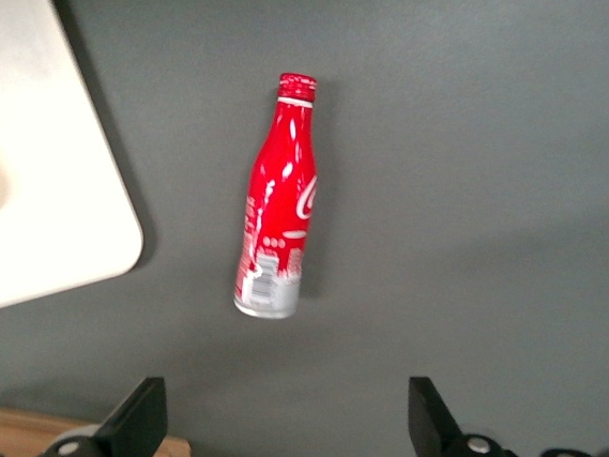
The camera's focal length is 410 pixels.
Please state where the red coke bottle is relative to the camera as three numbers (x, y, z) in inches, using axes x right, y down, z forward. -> -0.8, -1.4, 12.0
